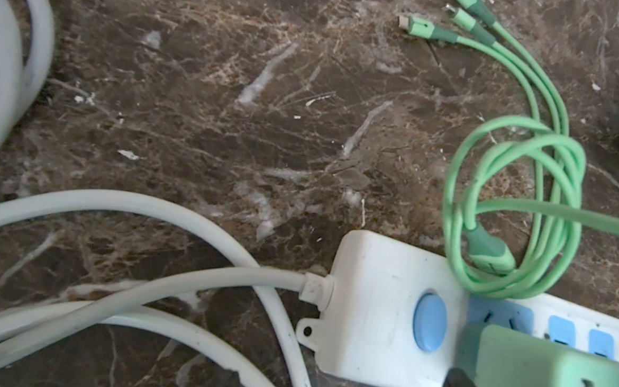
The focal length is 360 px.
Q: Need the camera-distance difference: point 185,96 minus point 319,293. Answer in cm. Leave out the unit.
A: 2.1
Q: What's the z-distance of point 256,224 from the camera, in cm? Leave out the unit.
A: 15.7
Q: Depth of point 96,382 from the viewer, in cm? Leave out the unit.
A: 13.4
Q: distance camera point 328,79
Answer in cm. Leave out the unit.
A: 17.9
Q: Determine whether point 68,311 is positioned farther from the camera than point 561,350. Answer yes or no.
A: Yes.
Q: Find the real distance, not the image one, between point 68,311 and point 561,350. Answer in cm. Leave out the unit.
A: 15.8
